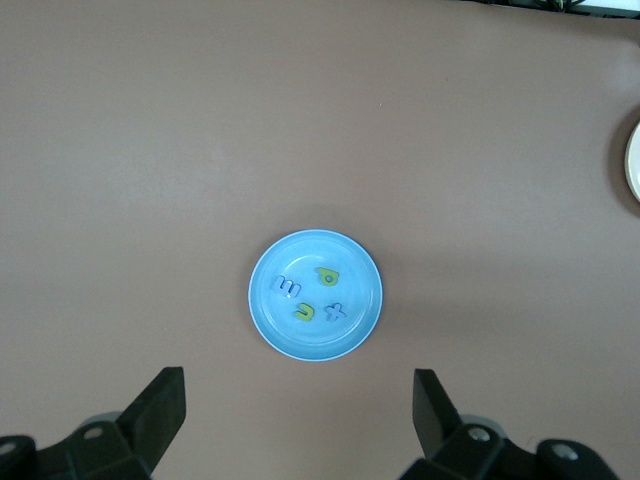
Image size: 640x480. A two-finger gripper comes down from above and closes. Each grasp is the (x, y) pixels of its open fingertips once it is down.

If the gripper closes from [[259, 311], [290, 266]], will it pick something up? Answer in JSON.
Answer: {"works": false, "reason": "too_narrow"}

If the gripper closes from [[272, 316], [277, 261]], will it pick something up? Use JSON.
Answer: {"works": false, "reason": "too_narrow"}

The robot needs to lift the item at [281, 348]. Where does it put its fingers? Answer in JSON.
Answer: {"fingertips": [[246, 287], [302, 290]]}

